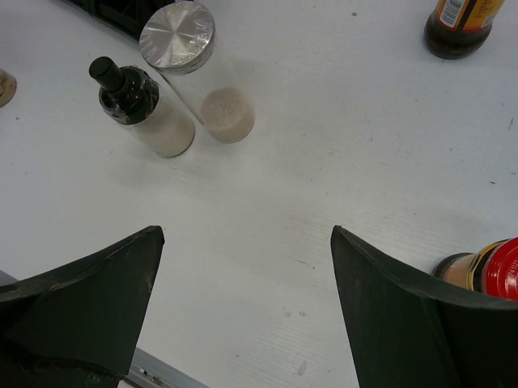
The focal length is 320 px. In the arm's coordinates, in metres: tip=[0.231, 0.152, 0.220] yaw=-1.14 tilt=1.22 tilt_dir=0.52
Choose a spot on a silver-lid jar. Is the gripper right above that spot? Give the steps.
Silver-lid jar: at (179, 44)
Where the gripper would land: (298, 273)
Error right in the picture: about -0.074 m
Error up in the picture: about 0.173 m
Picture right, in the arm's axes = (cos(yaw), sin(yaw)) = (cos(-1.14), sin(-1.14)) = (0.418, -0.909)
Picture up, in the arm's axes = (-sin(yaw), cos(yaw)) = (0.909, 0.418)
Move = error right * picture right + error up * picture up = -0.074 * (0.418, -0.909) + 0.173 * (0.909, 0.418) = (0.126, 0.140) m
Target = tip + move = (0.231, 0.152) + (0.126, 0.140) = (0.357, 0.292) m
Length of the move = sqrt(0.126^2 + 0.140^2) = 0.188 m
Lined up (within 0.02 m)? 0.188 >= 0.02, so no
